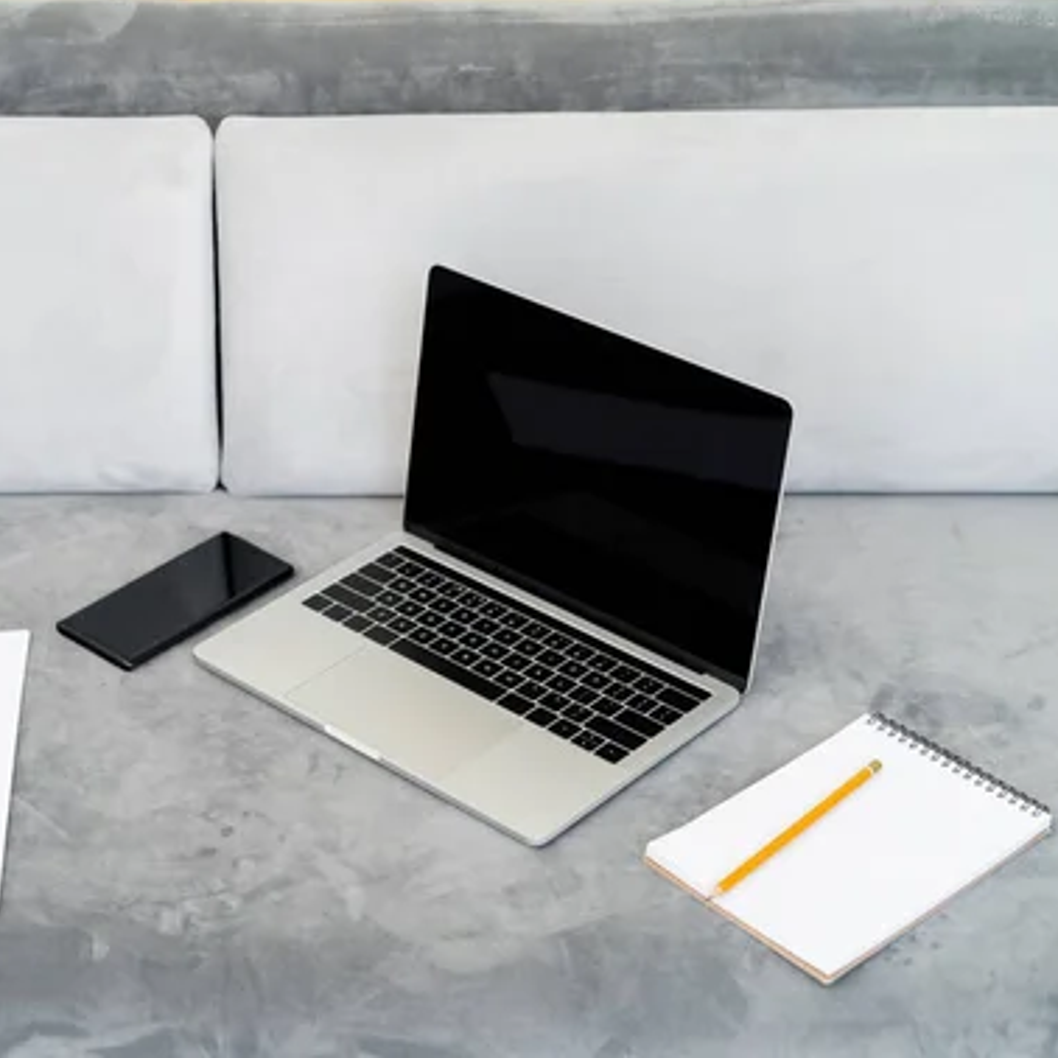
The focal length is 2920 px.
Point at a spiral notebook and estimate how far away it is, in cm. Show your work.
Pixel: (852, 846)
Opposite edges: (684, 888), (1042, 804)
Apparent size = √((1042 − 684)² + (888 − 804)²) = 368 px
True size ≈ 22.3 cm
Distance from the camera = focal length × true size / apparent size = 2920 × 22.3 / 368 = 176.9 cm
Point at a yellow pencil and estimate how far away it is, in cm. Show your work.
Pixel: (796, 827)
Opposite edges: (715, 894), (880, 762)
Apparent size = √((880 − 715)² + (894 − 762)²) = 211 px
True size ≈ 12.8 cm
Distance from the camera = focal length × true size / apparent size = 2920 × 12.8 / 211 = 177.1 cm
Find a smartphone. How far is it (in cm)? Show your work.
Pixel: (174, 600)
Opposite edges: (76, 642), (278, 558)
Apparent size = √((278 − 76)² + (642 − 558)²) = 219 px
True size ≈ 14.8 cm
Distance from the camera = focal length × true size / apparent size = 2920 × 14.8 / 219 = 197.3 cm
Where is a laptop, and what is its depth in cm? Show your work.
Pixel: (538, 572)
Opposite edges: (382, 762), (706, 370)
Apparent size = √((706 − 382)² + (762 − 370)²) = 509 px
True size ≈ 33.3 cm
Distance from the camera = focal length × true size / apparent size = 2920 × 33.3 / 509 = 191.0 cm
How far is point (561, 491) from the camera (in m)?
1.94
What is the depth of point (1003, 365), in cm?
204.9
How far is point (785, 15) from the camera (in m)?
2.08
